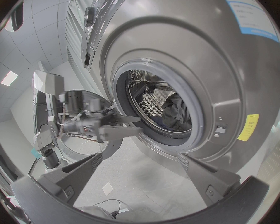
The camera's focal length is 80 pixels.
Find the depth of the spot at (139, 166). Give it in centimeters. ~57.4 cm
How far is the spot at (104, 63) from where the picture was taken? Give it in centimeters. ~22.6 cm
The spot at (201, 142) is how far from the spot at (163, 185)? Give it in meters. ~0.451 m
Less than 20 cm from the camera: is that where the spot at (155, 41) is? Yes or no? Yes
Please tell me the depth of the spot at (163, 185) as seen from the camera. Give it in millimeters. ~383 mm
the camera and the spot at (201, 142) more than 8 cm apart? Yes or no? Yes
